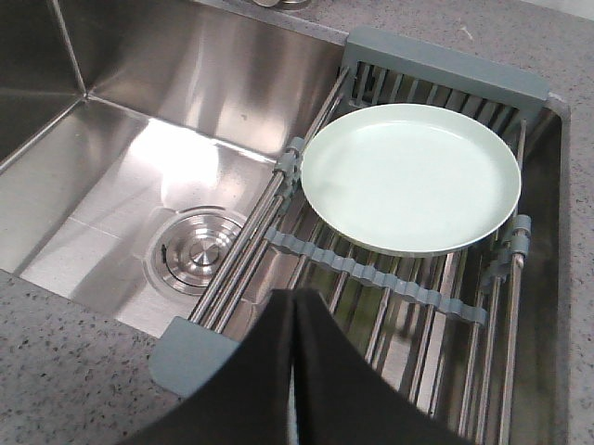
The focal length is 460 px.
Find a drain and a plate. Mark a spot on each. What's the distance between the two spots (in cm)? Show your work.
Drain: pixel (196, 253), depth ≈ 52.3 cm
Plate: pixel (410, 177), depth ≈ 41.1 cm
Difference across the image ≈ 22.9 cm
Depth difference = 52.3 − 41.1 = 11.2 cm
Distance = √(difference across the image² + depth difference²) = √(22.9² + 11.2²) = 25.5 cm
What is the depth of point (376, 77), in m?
0.466
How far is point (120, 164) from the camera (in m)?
0.597
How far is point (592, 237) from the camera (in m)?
0.319
